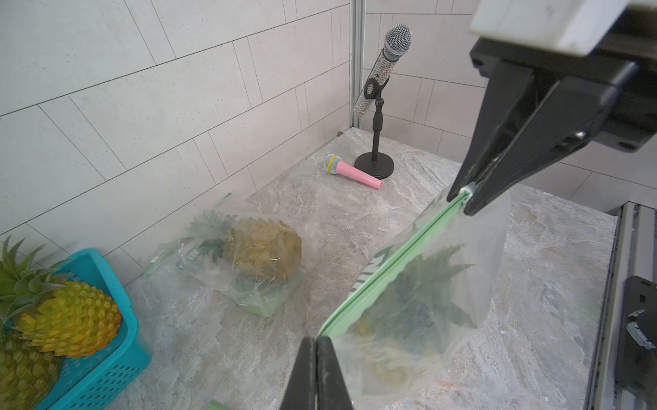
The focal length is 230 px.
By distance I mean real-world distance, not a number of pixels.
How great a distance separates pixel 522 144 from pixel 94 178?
0.586 m

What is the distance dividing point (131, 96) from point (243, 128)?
0.217 meters

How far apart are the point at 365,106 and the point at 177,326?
61.1 cm

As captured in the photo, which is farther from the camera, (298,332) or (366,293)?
(298,332)

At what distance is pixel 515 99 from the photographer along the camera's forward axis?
13.7cm

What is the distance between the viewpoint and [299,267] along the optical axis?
46.8 centimetres

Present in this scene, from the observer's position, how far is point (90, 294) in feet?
1.236

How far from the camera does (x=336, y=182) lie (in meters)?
0.644

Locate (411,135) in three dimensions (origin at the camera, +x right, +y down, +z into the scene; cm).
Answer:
(31.0, -24.9, 76.9)

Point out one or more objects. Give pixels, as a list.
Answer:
- white slider (467, 191)

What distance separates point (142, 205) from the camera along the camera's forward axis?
0.481 meters

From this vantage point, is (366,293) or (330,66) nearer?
(366,293)

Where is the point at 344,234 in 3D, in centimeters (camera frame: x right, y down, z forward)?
(5.8, 4.2, 52.6)

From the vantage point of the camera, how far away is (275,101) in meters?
0.598

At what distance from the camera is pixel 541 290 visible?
0.403 m

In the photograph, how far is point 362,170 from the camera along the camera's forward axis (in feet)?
2.111

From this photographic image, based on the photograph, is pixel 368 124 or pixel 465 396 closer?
pixel 465 396

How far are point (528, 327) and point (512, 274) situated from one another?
9.0cm
